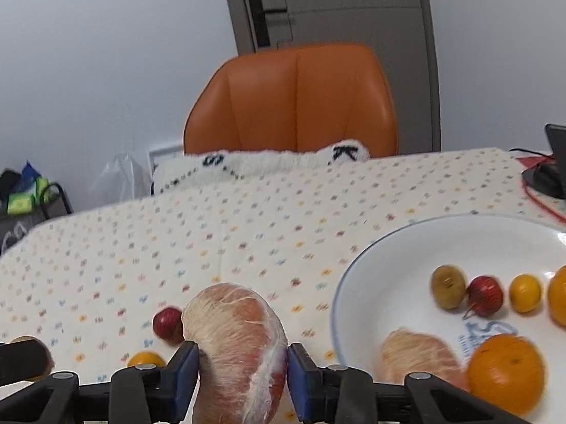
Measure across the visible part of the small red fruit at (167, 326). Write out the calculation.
Real size ≈ 2.6 cm
Endpoints: (166, 306), (168, 344)
Apparent size = √((168 - 166)² + (344 - 306)²) = 38 px
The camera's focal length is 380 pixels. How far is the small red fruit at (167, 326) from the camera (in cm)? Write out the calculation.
Distance = focal length · real size / apparent size = 380 · 2.6 / 38 = 26.0 cm
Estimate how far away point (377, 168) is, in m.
0.457
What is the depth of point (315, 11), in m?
1.347
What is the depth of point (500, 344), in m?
0.144
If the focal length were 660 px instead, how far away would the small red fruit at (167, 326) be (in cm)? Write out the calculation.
Distance = focal length · real size / apparent size = 660 · 2.6 / 38 = 45.2 cm
